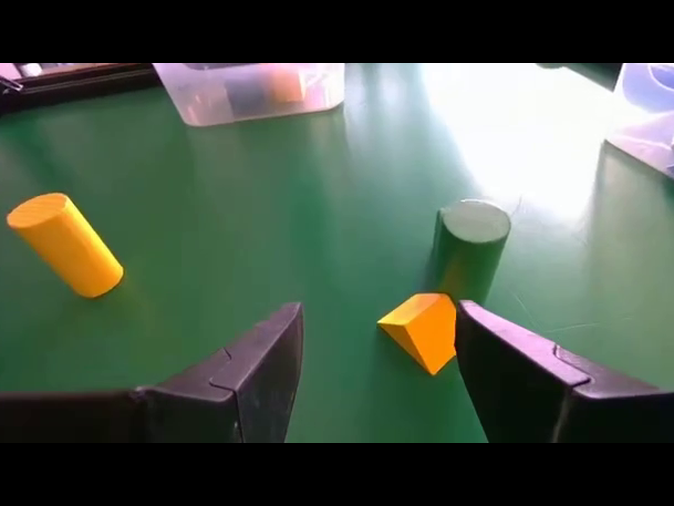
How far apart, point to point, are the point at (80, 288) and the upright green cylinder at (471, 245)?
around 0.229 m
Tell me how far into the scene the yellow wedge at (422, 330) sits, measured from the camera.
around 0.175 m
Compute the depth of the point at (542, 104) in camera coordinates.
around 0.367 m
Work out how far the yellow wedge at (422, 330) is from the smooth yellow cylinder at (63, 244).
around 0.199 m
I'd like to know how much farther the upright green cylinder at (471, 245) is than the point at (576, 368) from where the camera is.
around 0.092 m
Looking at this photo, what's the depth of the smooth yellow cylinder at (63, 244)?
around 0.202 m
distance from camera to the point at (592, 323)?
around 0.188 m
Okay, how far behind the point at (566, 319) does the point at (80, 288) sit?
around 0.034 m
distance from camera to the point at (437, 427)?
around 0.159 m
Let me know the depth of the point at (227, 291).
around 0.226 m
